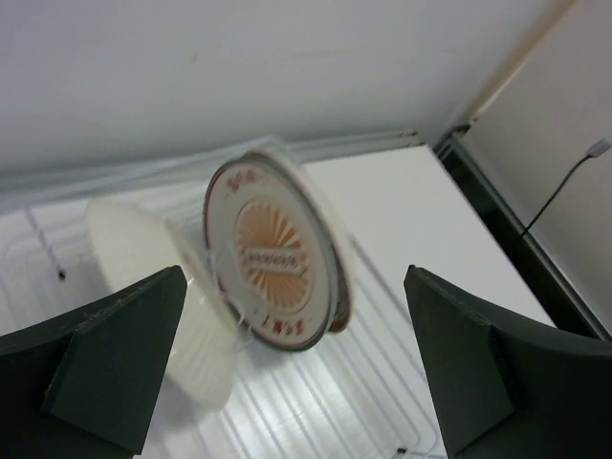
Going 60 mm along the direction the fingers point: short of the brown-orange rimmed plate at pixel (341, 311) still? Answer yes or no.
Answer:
Yes.
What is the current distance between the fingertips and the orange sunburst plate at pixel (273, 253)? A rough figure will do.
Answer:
Estimated at 24 cm.
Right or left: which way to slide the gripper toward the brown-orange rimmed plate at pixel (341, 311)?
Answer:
Right, that's it.
